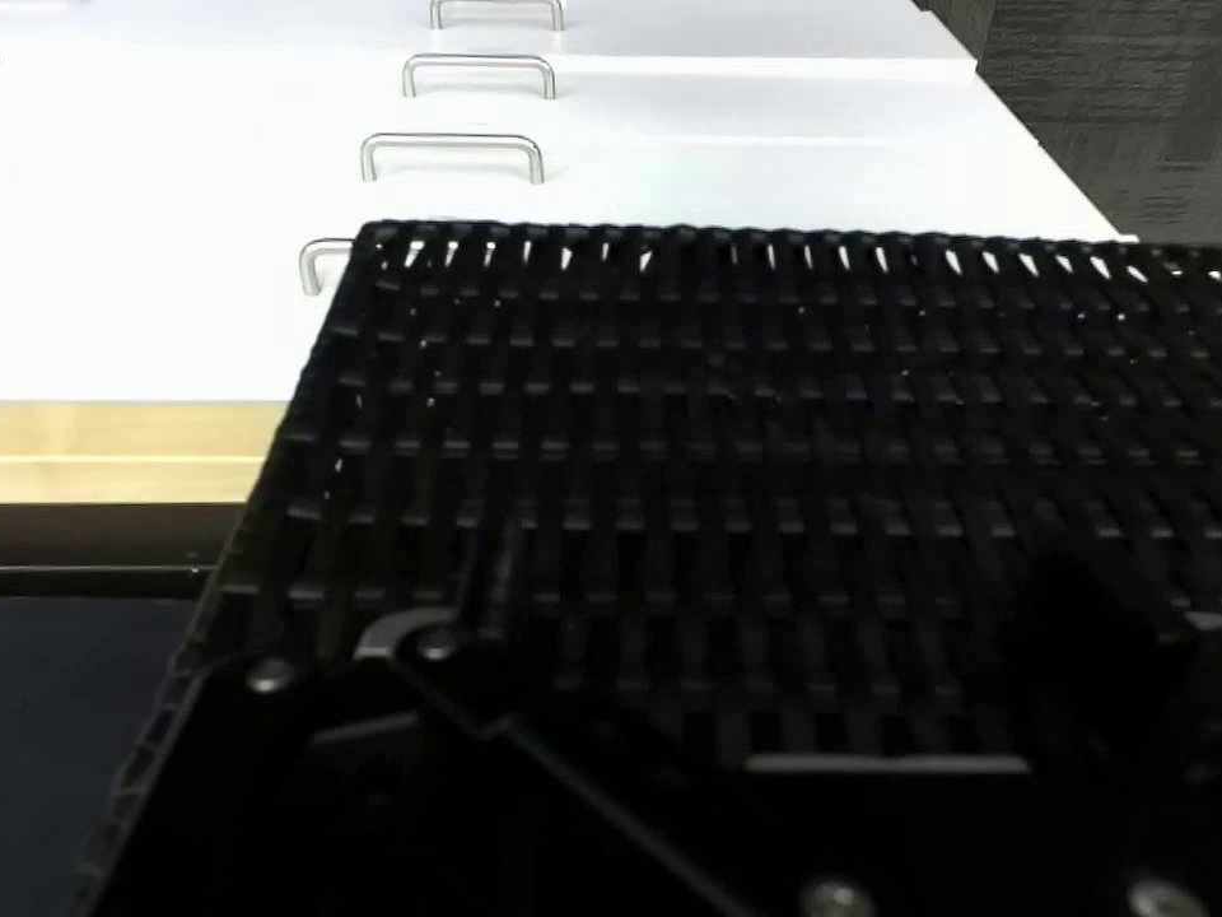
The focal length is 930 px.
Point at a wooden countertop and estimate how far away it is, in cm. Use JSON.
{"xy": [41, 447], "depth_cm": 38.5}
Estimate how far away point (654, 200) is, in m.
0.559
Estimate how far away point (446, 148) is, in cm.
60.9
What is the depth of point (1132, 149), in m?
1.193
